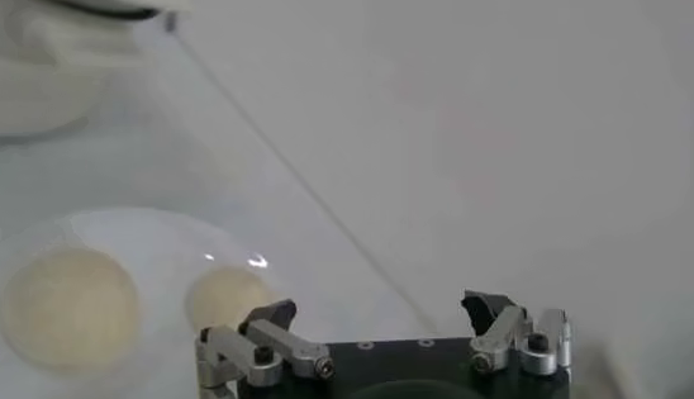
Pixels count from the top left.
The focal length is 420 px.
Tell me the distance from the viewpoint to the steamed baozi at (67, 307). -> 29.2 centimeters.
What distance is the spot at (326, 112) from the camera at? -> 65.2 centimeters.
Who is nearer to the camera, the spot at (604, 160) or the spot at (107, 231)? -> The spot at (107, 231).
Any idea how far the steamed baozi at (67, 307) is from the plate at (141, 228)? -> 10.2 centimeters.
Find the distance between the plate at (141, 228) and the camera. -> 38.1 centimeters.
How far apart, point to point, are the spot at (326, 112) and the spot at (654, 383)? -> 63.3 centimeters.
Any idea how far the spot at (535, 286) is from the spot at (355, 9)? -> 48.3 centimeters.
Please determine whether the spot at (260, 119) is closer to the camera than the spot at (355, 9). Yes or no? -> No.
